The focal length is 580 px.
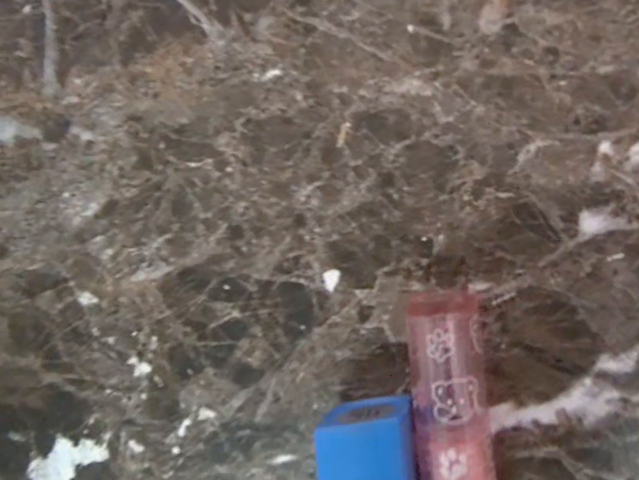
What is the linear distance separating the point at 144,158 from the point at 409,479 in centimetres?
9.9

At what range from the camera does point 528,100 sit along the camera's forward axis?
0.14 metres

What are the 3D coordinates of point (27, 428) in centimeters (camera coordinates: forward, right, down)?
(17.9, -6.8, 4.3)

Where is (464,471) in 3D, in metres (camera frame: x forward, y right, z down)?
(0.128, 0.032, 0.048)

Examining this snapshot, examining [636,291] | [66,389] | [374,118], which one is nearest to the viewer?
[636,291]

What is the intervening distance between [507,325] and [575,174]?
39mm

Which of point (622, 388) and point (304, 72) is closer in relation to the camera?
point (622, 388)

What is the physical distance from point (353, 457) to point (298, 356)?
0.03m

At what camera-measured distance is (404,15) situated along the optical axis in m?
0.14

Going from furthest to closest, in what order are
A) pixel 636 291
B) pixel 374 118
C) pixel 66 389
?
pixel 66 389, pixel 374 118, pixel 636 291

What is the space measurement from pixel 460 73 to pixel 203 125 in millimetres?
67

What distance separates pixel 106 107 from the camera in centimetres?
17.1

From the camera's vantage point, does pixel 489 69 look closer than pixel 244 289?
Yes

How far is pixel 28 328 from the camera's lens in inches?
7.03

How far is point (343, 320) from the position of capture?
0.15 meters

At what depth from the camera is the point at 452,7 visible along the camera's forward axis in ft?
0.46

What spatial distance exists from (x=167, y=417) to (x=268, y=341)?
0.101 ft

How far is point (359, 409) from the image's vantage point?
14.3cm

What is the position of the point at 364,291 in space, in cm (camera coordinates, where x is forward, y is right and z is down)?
(15.0, 1.2, 1.2)

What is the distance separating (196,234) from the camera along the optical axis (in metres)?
0.16

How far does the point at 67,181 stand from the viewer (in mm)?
175

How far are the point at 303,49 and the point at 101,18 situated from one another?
53 millimetres

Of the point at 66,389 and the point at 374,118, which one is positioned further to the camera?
the point at 66,389
